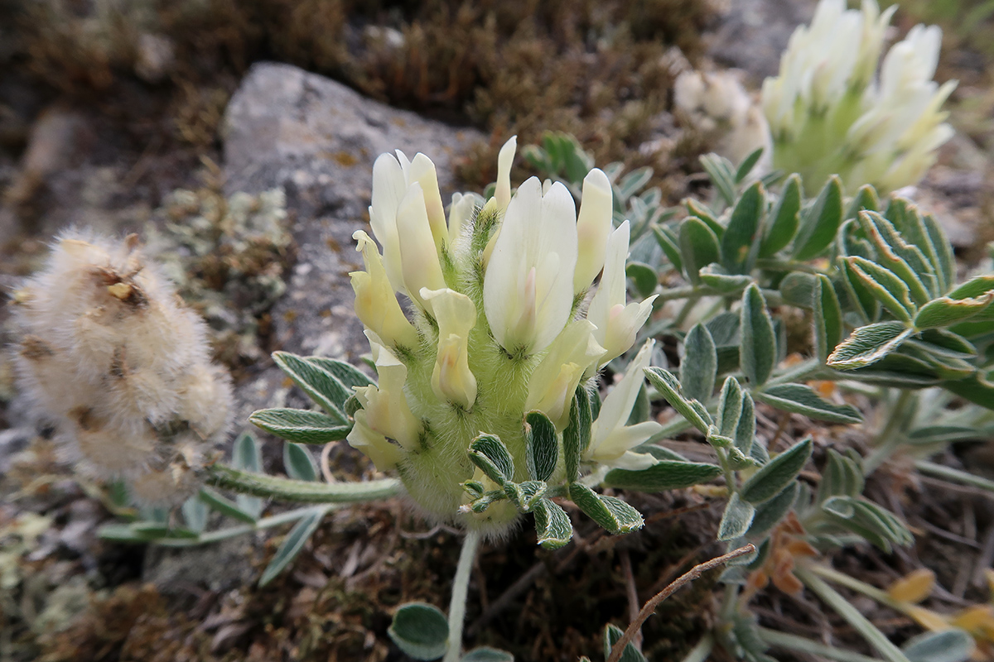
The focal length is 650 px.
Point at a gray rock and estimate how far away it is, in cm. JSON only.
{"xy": [321, 194], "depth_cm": 17.4}
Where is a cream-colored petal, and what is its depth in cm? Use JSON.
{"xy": [417, 247], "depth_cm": 6.9}
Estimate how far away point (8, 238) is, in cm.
21.8
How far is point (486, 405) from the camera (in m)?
0.07
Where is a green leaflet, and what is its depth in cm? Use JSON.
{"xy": [662, 477], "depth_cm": 8.0}
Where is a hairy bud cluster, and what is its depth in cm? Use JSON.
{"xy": [488, 323], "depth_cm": 7.1}
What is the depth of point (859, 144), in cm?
12.8
